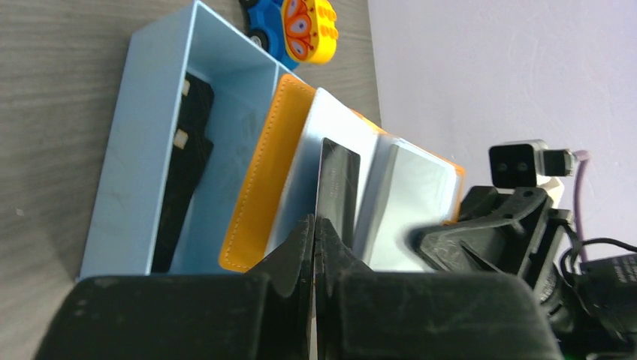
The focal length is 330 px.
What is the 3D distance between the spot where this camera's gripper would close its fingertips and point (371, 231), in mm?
54

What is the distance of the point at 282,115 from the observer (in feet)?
0.536

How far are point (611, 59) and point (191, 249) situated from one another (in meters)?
0.635

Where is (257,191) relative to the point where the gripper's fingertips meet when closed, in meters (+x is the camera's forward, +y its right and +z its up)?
(0.008, -0.026, 0.013)

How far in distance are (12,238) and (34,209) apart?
17 millimetres

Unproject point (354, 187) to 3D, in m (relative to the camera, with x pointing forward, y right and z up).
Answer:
(0.175, 0.020, -0.004)

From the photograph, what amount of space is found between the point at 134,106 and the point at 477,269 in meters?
0.246

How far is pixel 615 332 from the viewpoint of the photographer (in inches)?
9.95

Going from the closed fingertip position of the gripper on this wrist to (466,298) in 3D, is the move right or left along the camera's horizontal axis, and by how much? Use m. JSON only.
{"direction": "right", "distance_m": 0.018}

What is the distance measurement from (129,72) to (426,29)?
536 millimetres

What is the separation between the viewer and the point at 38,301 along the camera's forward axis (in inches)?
6.86

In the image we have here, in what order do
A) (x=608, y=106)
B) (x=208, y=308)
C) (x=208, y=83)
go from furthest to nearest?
(x=608, y=106)
(x=208, y=83)
(x=208, y=308)

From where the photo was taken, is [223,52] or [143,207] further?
[223,52]

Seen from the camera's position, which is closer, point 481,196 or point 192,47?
point 192,47

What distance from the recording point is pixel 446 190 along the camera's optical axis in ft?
0.721

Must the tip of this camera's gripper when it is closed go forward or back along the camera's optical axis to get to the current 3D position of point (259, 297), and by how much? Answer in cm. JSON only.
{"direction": "back", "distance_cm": 11.5}

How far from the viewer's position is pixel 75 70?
190 mm

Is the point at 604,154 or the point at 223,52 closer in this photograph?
the point at 223,52

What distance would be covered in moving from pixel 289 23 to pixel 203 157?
14.9cm

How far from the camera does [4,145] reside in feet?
0.535

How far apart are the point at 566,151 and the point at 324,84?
29.2 cm

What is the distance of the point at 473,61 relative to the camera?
56.7cm

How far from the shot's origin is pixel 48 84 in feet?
0.587

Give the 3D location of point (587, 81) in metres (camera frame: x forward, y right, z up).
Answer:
(0.505, 0.424, 0.156)

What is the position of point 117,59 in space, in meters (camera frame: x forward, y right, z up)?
(0.211, -0.132, 0.080)

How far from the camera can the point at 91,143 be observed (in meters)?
0.197

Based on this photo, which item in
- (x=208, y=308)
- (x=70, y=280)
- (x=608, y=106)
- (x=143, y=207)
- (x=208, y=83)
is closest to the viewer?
(x=208, y=308)
